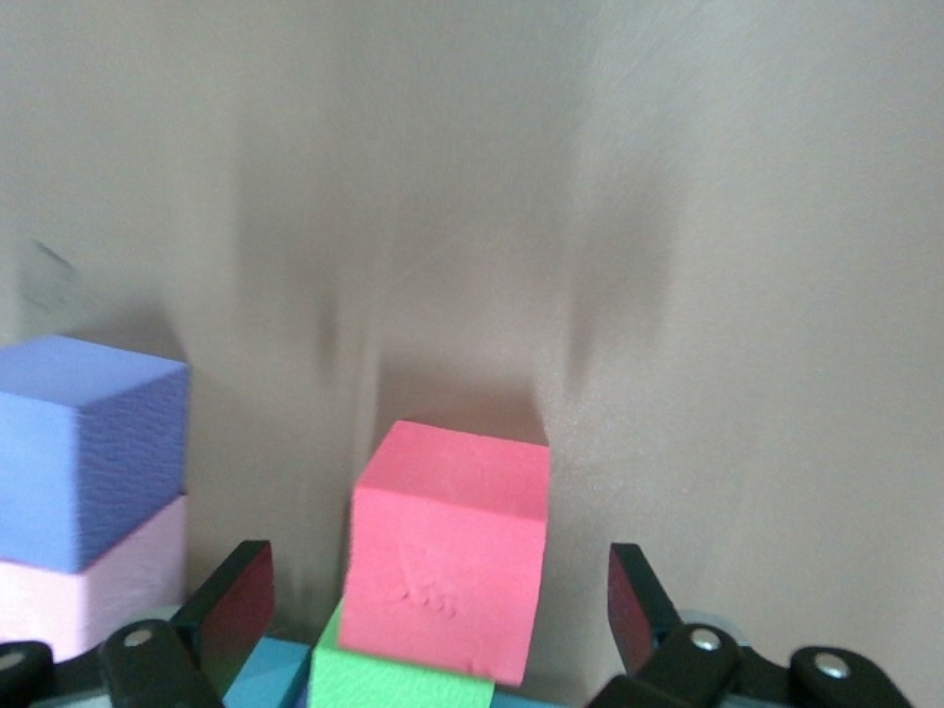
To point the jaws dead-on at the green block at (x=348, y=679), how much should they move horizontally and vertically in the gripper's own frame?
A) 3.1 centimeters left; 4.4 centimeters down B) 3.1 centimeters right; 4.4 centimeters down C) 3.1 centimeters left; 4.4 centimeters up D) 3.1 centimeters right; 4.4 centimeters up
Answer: A) 3.1 centimeters left; 4.4 centimeters down
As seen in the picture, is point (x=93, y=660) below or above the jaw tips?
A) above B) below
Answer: B) below
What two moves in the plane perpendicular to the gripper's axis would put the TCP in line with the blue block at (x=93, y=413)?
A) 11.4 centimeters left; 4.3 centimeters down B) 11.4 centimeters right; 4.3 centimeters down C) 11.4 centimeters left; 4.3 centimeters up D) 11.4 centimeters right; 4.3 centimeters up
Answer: C) 11.4 centimeters left; 4.3 centimeters up
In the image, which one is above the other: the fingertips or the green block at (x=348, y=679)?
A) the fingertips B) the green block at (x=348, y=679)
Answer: A) the fingertips
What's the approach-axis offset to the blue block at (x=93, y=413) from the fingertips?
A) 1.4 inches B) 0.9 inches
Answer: B) 0.9 inches
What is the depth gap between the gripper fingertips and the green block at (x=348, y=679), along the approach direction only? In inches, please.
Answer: 0.7 inches
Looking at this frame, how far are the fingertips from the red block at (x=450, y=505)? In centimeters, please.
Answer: 2.0 centimeters
